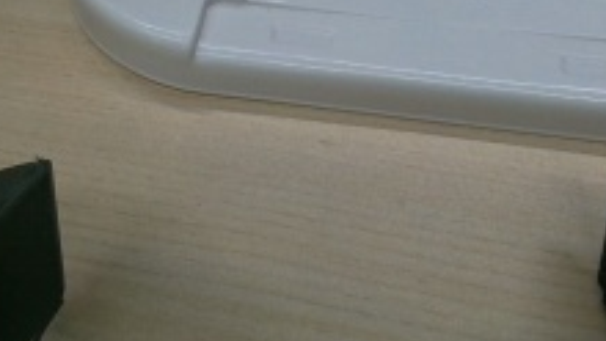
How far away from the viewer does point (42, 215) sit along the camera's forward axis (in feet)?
0.246

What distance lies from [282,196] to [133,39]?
0.043 meters

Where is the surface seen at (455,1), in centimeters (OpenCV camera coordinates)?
(3.0, -3.4, 12.0)

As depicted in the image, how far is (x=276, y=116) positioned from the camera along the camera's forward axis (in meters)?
0.118

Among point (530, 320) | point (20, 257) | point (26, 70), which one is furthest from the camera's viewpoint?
point (26, 70)

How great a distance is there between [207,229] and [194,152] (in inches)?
0.64

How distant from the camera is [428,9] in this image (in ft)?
0.389

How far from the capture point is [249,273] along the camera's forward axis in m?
0.104

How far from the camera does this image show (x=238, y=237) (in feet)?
0.350

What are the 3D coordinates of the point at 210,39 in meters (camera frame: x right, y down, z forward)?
(-0.018, -0.025, 0.114)

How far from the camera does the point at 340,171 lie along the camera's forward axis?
112 millimetres

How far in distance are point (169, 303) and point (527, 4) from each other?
0.089m

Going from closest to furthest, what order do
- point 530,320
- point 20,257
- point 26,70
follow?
point 20,257 < point 530,320 < point 26,70

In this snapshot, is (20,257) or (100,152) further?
(100,152)

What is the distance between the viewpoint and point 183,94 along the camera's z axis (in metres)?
0.120

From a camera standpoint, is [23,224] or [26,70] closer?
[23,224]

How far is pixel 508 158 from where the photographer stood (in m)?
0.113

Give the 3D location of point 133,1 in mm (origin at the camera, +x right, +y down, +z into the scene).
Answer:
(-34, -34, 116)

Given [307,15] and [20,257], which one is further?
[307,15]

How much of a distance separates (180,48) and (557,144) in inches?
2.90

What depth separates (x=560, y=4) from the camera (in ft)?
0.388
